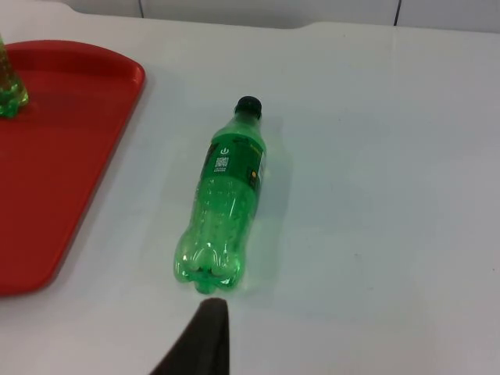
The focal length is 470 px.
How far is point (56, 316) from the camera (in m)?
0.43
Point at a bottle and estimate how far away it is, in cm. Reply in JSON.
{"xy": [208, 259], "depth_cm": 40.9}
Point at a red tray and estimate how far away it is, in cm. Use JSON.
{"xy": [59, 142], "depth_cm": 56.9}
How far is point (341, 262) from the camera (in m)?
0.46
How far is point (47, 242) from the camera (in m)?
0.48
